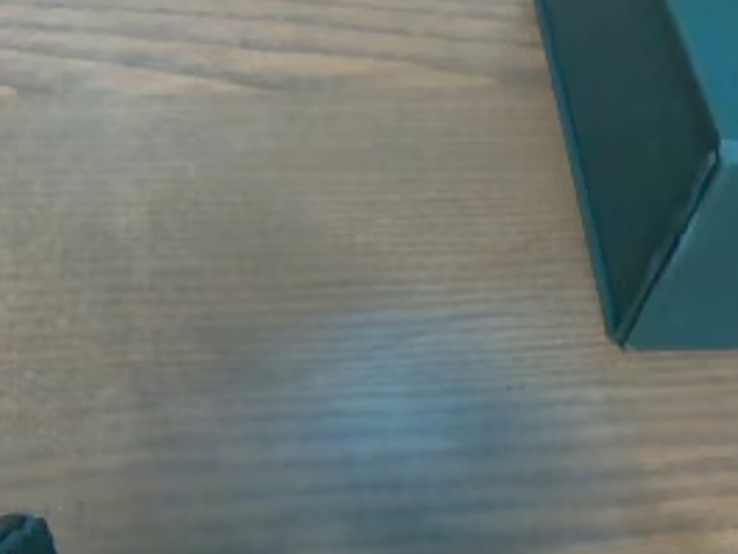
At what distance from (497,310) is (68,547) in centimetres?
12.5

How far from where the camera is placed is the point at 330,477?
228mm

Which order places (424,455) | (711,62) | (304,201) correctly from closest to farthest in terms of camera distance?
1. (711,62)
2. (424,455)
3. (304,201)

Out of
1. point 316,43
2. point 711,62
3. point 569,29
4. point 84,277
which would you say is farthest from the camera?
point 316,43

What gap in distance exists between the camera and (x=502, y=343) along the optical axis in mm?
255

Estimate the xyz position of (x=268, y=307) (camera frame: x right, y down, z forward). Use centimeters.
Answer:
(-2.7, 0.8, 25.6)

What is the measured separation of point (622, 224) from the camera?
0.250 meters

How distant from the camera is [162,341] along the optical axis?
0.813ft

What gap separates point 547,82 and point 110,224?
0.159 metres

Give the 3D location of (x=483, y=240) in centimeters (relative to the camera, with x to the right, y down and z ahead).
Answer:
(3.6, -1.1, 27.7)

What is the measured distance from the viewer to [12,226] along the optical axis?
0.266m

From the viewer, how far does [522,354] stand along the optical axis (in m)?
0.253

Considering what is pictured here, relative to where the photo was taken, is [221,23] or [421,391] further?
[221,23]

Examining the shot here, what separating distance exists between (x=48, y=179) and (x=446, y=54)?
0.468 ft

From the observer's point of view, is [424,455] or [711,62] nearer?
[711,62]

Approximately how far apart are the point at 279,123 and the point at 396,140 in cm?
3.8

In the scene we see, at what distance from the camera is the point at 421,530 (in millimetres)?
221

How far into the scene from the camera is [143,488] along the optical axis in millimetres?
223

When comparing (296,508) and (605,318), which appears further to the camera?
(605,318)

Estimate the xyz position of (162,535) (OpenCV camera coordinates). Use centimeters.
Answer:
(-4.7, 5.9, 21.7)

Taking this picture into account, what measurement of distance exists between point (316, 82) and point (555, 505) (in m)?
0.165

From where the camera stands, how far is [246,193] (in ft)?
0.922

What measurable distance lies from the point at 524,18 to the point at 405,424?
0.184 metres
